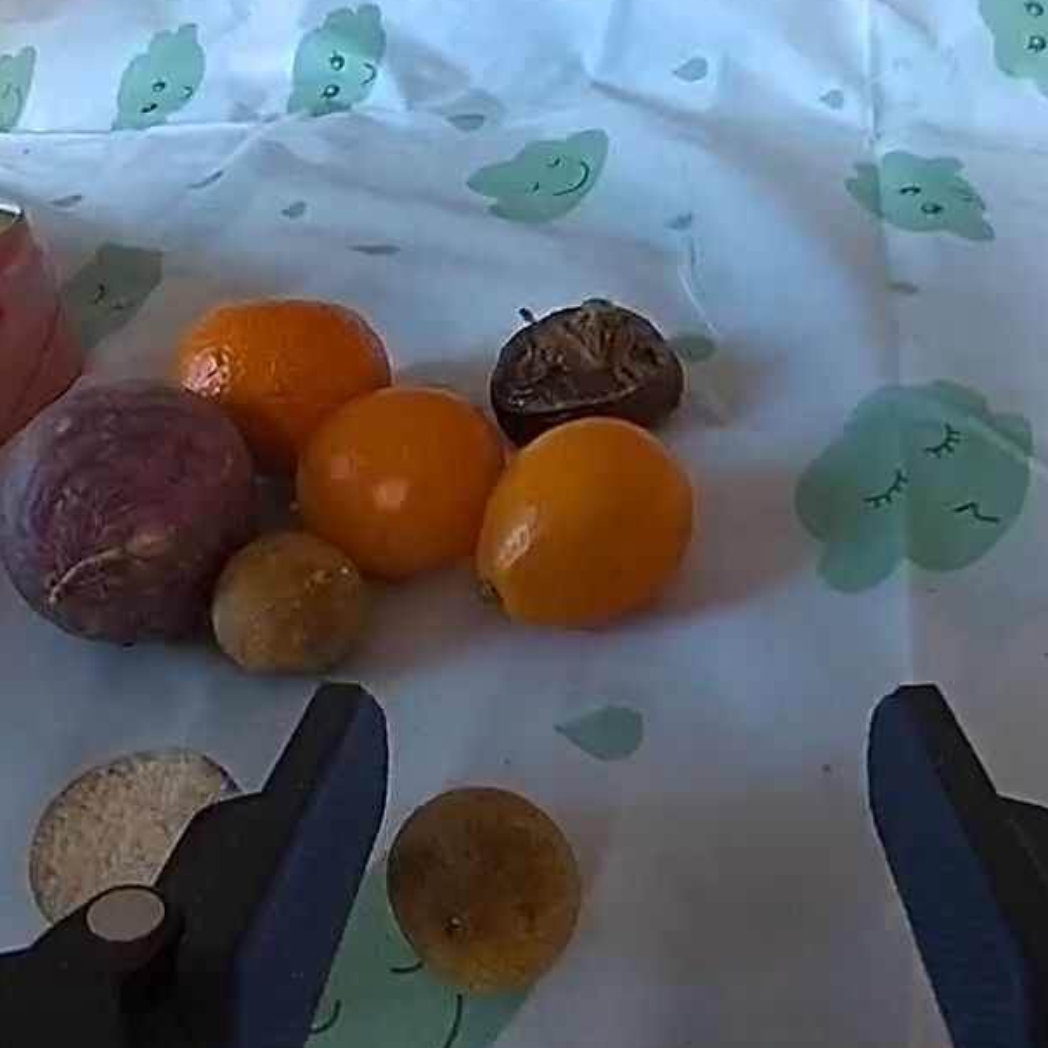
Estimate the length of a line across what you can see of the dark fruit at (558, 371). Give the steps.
Real span ≈ 4.1 cm
Edges: (489, 380), (679, 358)
Span in pixels = √((679 - 489)² + (380 - 358)²) = 191 px
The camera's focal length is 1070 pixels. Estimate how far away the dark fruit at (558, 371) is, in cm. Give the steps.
Distance = focal length · real span / span in pixels = 1070 · 4.1 / 191 = 23.0 cm
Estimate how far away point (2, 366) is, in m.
0.238
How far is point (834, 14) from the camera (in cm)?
38.2
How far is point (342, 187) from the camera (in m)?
0.341
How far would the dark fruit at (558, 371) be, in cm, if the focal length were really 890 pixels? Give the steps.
Distance = focal length · real span / span in pixels = 890 · 4.1 / 191 = 19.1 cm
